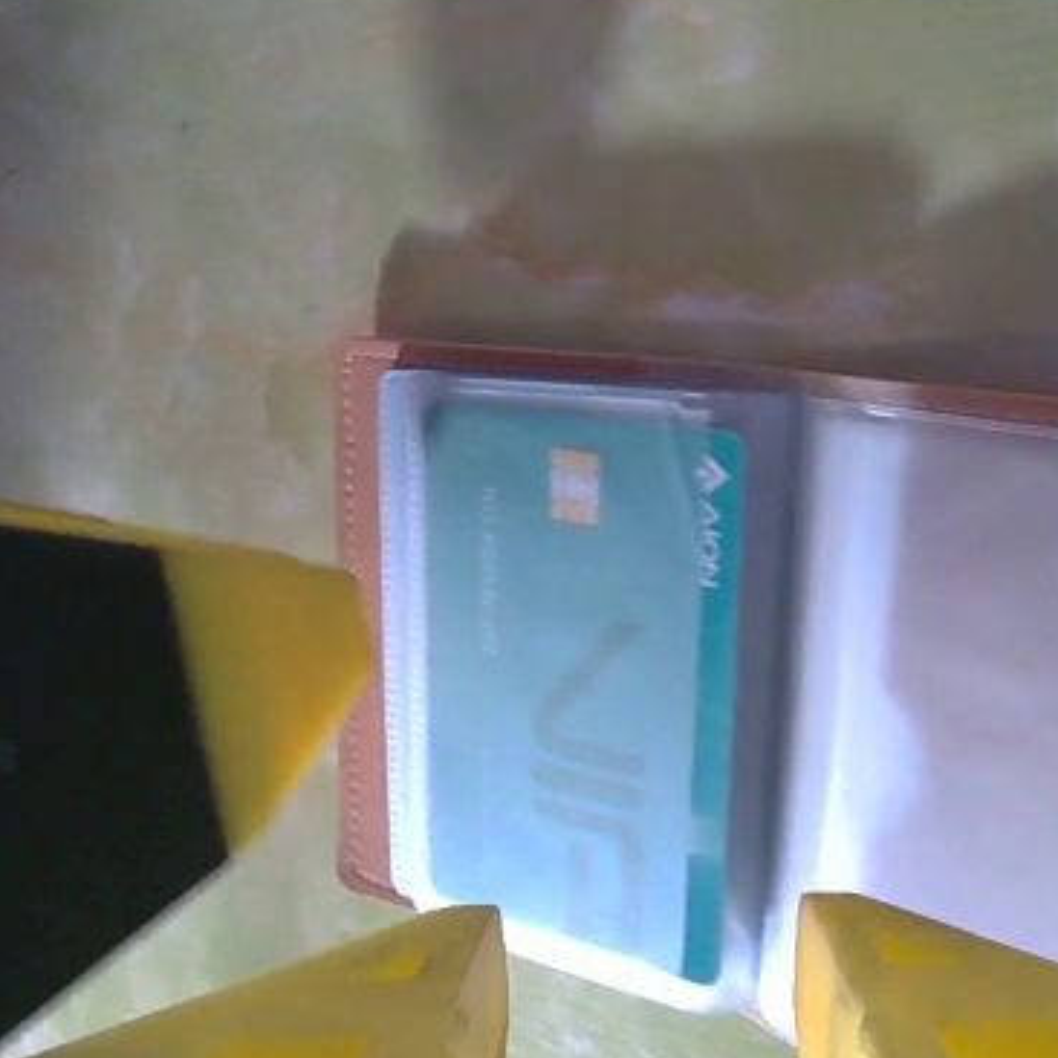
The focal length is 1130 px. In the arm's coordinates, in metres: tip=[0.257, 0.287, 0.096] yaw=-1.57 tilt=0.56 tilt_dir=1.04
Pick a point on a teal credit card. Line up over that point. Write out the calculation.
Teal credit card: at (579, 672)
Going straight down, the gripper lands at: (890, 706)
Error right in the picture ~ -0.047 m
Error up in the picture ~ 0.000 m
Picture right, in the arm's axes = (cos(yaw), sin(yaw)) = (cos(-1.57), sin(-1.57)) = (0.001, -1.000)
Picture up, in the arm's axes = (-sin(yaw), cos(yaw)) = (1.000, 0.001)
Move = error right * picture right + error up * picture up = -0.047 * (0.001, -1.000) + 0.000 * (1.000, 0.001) = (0.000, 0.047) m
New position = tip + move = (0.257, 0.287) + (0.000, 0.047) = (0.257, 0.334) m
Distance to move = sqrt(0.000**2 + 0.047**2) = 0.047 m
Lined up before moving (within 0.02 m)? 0.047 >= 0.02, so no
